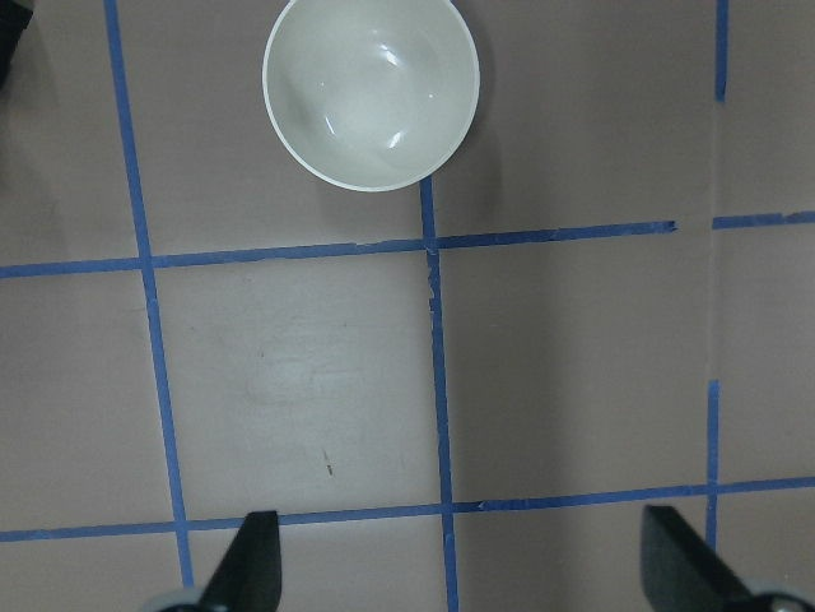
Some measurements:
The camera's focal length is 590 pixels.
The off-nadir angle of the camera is 9 deg.
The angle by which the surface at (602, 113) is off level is 0 deg.
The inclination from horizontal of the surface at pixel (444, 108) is 58 deg.
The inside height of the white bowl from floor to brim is 6 centimeters.
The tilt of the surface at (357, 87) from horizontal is 7 deg.
